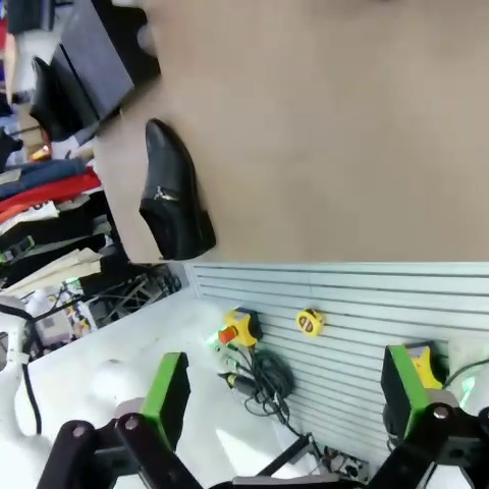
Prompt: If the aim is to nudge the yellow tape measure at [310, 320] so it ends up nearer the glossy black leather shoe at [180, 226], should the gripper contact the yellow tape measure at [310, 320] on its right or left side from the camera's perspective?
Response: Right.

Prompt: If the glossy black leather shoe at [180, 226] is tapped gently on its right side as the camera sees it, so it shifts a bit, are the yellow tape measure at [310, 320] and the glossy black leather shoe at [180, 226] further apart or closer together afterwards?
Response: Further apart.

